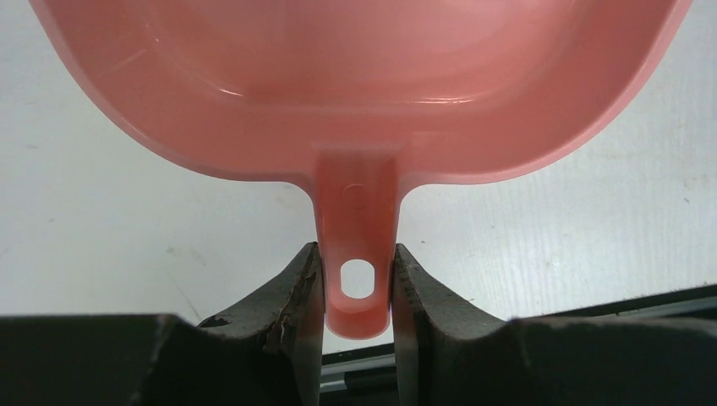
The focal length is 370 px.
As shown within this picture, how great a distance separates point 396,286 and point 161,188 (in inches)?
7.87

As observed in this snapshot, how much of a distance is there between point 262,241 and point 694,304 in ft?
1.005

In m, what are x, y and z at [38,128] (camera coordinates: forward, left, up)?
(0.228, 0.205, 0.050)

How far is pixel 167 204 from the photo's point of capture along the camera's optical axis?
24.6cm

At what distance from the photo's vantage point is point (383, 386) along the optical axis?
315mm

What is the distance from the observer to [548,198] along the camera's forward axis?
22.3 cm

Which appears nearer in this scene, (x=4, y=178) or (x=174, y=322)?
(x=174, y=322)

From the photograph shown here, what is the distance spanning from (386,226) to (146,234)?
21.6 cm

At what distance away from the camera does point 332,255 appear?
0.122m

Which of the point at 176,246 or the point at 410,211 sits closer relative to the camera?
the point at 410,211

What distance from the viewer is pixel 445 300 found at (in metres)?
0.087

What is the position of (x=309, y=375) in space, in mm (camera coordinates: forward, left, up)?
(92, 14, -43)

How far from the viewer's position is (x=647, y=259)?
23.6cm

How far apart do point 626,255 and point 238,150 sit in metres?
0.250

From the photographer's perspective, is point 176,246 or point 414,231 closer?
point 414,231

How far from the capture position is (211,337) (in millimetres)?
42

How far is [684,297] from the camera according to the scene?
25.0 centimetres

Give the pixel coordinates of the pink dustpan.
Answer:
[355,93]
